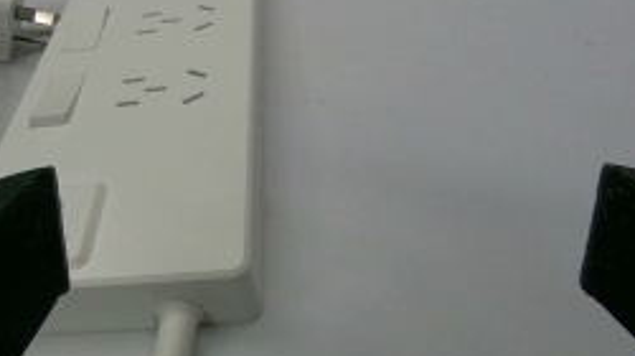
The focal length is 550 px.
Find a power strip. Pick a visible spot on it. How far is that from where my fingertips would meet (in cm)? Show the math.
Where the fingertips would meet: pixel (317, 179), depth ≈ 11.2 cm
Power strip: pixel (138, 110), depth ≈ 18.8 cm
Ahead = object depth - fingertip depth = 18.8 - 11.2 = 7.6 cm
Right of the fingertips ≈ -5.5 cm
Down from the fingertips ≈ -1.9 cm
Straight-line distance = √(ahead² + right² + down²) = √(7.6² + (-5.5)² + (-1.9)²) = 9.6 cm
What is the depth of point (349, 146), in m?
0.199
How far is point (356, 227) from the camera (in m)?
0.174
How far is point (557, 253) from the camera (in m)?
0.159
